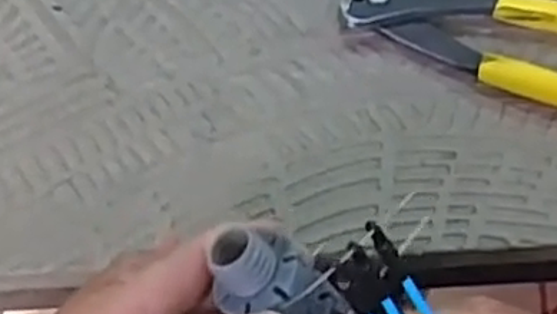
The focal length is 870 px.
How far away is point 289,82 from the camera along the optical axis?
1.164 feet

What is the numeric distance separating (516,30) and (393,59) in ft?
0.173

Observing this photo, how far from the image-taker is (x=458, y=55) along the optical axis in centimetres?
34.6

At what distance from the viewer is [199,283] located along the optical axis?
22.6 cm

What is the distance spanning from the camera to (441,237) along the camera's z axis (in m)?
0.320

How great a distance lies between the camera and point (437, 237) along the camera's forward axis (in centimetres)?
32.0

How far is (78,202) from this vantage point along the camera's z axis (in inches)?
13.15

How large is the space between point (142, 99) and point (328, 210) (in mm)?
89

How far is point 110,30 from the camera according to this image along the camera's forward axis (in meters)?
0.373

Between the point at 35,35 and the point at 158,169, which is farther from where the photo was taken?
the point at 35,35

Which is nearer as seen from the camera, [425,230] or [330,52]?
[425,230]

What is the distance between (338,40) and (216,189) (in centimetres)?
8.3

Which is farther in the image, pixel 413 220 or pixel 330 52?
pixel 330 52

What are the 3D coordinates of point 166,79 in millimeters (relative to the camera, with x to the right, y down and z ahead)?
(-46, -32, 359)

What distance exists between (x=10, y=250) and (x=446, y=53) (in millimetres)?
182

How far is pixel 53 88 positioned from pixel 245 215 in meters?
0.099

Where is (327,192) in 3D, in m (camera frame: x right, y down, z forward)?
(0.018, 0.013, 0.332)

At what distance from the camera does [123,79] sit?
0.360m

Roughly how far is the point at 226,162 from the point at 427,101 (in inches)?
3.28

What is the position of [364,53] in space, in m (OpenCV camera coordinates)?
(0.036, -0.043, 0.359)

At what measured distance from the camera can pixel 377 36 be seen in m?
0.362
